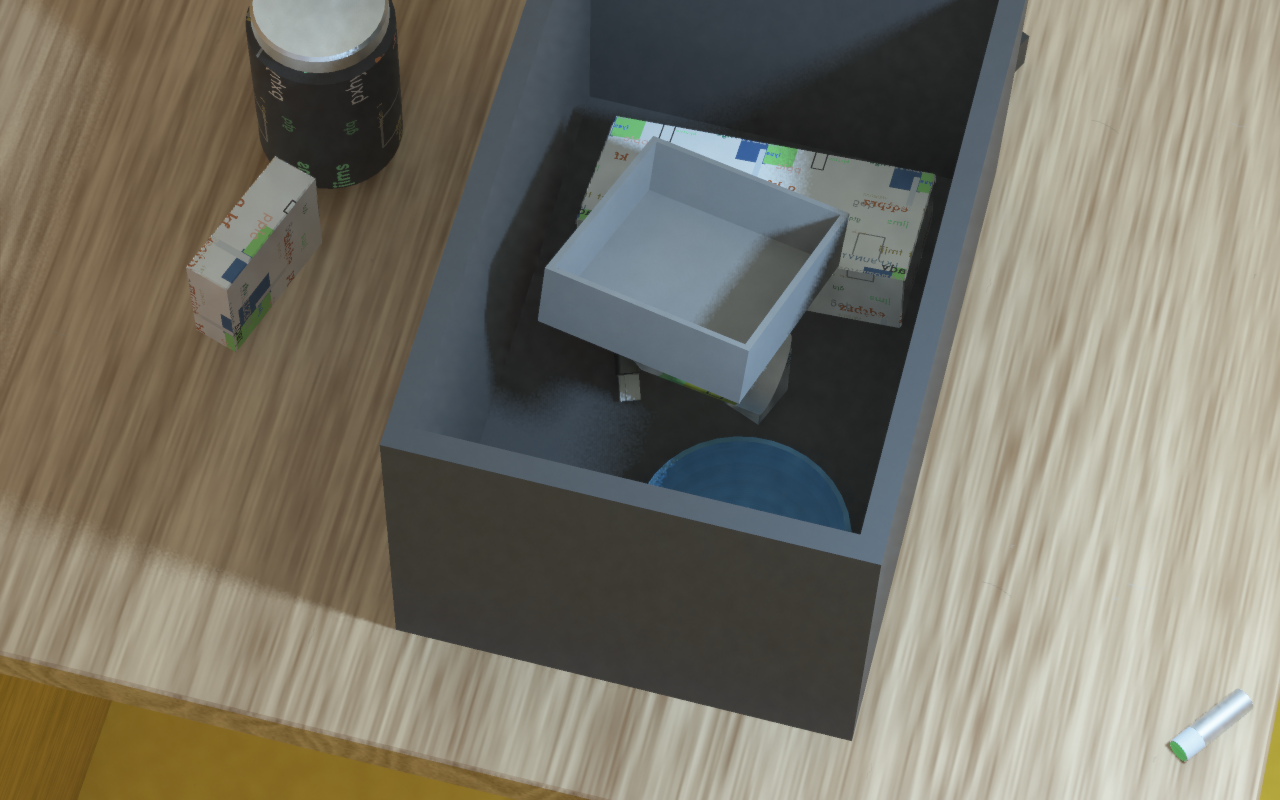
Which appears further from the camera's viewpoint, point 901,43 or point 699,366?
point 901,43

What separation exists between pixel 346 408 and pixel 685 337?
26.6cm

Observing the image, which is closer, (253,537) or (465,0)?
(253,537)

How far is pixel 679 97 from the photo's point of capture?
2290mm

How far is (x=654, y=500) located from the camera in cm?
194.2

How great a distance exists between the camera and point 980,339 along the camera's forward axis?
88.29 inches

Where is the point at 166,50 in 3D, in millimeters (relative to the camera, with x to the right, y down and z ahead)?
(-285, -210, 2328)

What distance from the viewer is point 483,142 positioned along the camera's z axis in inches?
80.36

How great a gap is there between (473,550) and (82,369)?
1.034ft

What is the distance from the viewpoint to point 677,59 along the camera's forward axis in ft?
7.399

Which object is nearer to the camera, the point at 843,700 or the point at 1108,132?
the point at 843,700

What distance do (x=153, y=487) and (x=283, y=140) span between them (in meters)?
0.219

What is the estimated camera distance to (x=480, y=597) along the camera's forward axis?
208.2 cm

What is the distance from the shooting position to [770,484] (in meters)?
2.176

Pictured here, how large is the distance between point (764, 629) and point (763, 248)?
0.760 ft

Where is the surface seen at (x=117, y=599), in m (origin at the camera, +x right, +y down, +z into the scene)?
(-0.291, 0.111, 2.153)

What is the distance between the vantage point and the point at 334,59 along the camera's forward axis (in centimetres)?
216.5
